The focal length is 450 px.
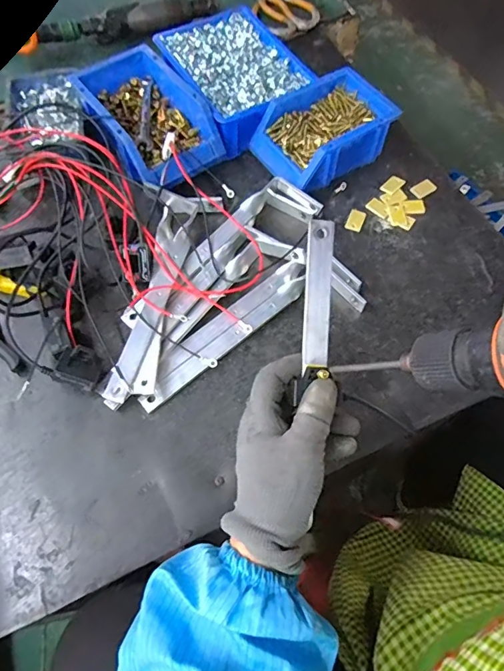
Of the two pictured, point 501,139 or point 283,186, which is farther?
point 501,139

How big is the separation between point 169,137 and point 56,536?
436 mm

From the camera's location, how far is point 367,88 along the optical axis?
55.2 centimetres

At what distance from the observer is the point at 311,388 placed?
335mm

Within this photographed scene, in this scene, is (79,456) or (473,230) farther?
(473,230)

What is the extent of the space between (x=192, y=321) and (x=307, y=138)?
27.5cm

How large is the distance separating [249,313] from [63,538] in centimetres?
27.5

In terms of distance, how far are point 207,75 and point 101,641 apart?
625 millimetres

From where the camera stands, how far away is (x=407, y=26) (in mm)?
2019

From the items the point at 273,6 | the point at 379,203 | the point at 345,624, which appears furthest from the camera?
the point at 273,6

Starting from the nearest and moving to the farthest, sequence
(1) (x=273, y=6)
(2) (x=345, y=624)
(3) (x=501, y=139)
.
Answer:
1. (2) (x=345, y=624)
2. (1) (x=273, y=6)
3. (3) (x=501, y=139)

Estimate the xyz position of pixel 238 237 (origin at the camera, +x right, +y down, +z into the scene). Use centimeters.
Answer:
(-1.6, -11.3, 51.2)

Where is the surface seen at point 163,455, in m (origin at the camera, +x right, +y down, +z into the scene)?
(-0.083, 0.114, 0.423)

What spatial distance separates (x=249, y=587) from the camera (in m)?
0.278

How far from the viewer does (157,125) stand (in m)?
0.567

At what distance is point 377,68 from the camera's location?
1.699m

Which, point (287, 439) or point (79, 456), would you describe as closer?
point (287, 439)

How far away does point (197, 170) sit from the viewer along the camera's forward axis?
550 mm

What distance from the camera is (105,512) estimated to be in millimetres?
402

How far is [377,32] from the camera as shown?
6.431ft

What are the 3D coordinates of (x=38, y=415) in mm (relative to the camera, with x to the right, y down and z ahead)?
(-209, 78, 438)

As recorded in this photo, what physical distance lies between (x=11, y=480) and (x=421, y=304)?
1.468 feet

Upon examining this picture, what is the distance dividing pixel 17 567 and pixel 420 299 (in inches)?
18.36
